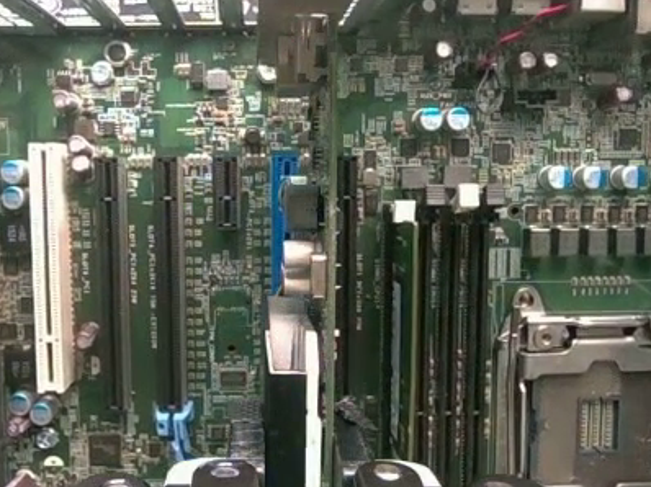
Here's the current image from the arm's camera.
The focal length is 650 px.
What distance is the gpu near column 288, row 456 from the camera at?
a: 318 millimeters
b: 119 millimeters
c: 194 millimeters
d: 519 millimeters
b
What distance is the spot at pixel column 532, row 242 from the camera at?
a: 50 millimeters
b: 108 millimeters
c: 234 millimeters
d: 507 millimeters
c
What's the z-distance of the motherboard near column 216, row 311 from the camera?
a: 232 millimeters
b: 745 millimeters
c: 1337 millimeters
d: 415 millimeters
a
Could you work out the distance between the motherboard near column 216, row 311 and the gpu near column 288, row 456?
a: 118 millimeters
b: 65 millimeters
a
